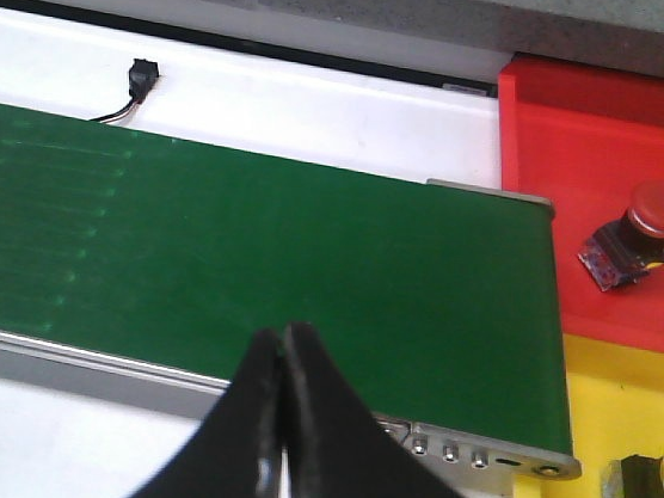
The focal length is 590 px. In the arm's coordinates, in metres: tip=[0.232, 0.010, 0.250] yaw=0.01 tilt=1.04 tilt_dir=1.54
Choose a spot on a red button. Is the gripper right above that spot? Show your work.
Red button: at (646, 210)
Where the gripper would land: below the image
Offset right in the image ~ 0.226 m
Offset up in the image ~ 0.173 m
Image right, in the arm's axes = (cos(yaw), sin(yaw)) = (cos(0.01), sin(0.01)) = (1.000, 0.010)
Image up, in the arm's axes = (-sin(yaw), cos(yaw)) = (-0.010, 1.000)
Move = offset right * image right + offset up * image up = 0.226 * (1.000, 0.010) + 0.173 * (-0.010, 1.000) = (0.224, 0.175) m
New position = tip + move = (0.232, 0.010) + (0.224, 0.175) = (0.456, 0.185) m
Length of the move = sqrt(0.224**2 + 0.175**2) = 0.284 m
Lined up (within 0.02 m)? 0.284 >= 0.02, so no
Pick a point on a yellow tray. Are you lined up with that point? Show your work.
Yellow tray: at (614, 380)
Where the gripper would land: below the image
Offset right in the image ~ 0.215 m
Offset up in the image ~ 0.099 m
Image right, in the arm's axes = (cos(yaw), sin(yaw)) = (cos(0.01), sin(0.01)) = (1.000, 0.010)
Image up, in the arm's axes = (-sin(yaw), cos(yaw)) = (-0.010, 1.000)
Move = offset right * image right + offset up * image up = 0.215 * (1.000, 0.010) + 0.099 * (-0.010, 1.000) = (0.214, 0.101) m
New position = tip + move = (0.232, 0.010) + (0.214, 0.101) = (0.446, 0.111) m
Length of the move = sqrt(0.214**2 + 0.101**2) = 0.237 m
Lined up (within 0.02 m)? 0.237 >= 0.02, so no
